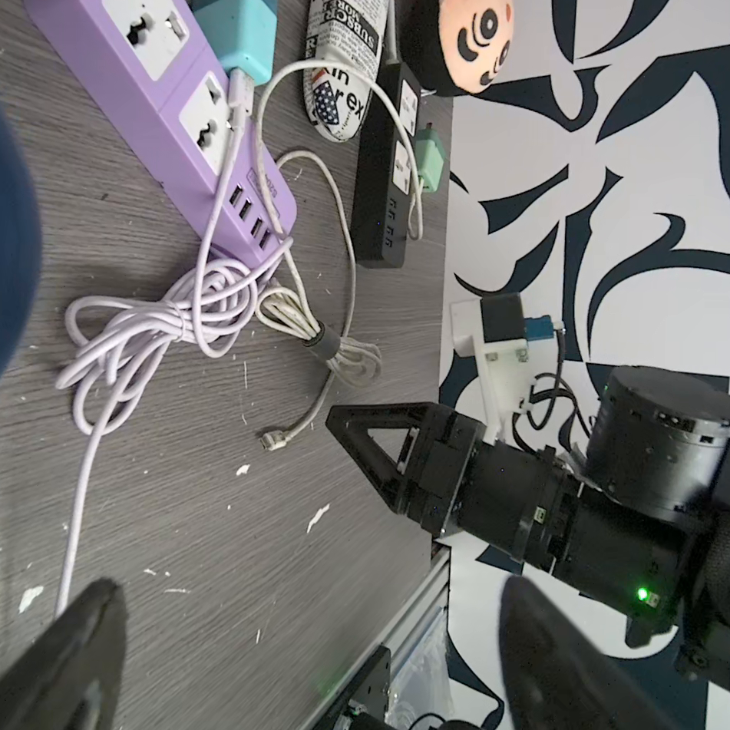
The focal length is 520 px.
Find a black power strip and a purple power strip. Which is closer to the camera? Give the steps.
Black power strip: pixel (386, 170), depth ≈ 42.3 cm
Purple power strip: pixel (145, 103), depth ≈ 21.6 cm
Compare the depths: 21.6 < 42.3
Closer: purple power strip
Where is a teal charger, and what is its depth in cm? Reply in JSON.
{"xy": [232, 4], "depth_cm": 25.3}
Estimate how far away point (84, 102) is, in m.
0.222
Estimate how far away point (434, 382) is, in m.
0.643
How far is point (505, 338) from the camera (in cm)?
32.4
